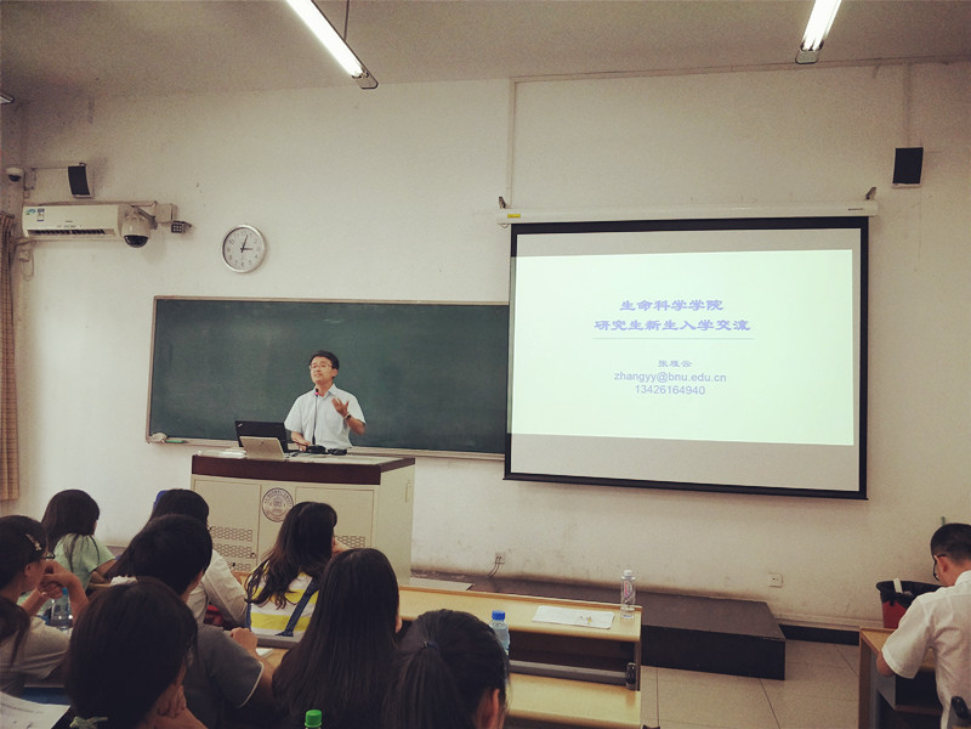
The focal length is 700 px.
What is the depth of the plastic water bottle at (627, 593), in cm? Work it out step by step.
Opposite edges: (627, 569), (627, 618)
Actual size ≈ 21.8 cm
Size in the image = 618 - 569 = 49 px
Depth = focal length × actual size / size in the image = 700 × 21.8 / 49 = 311.4 cm
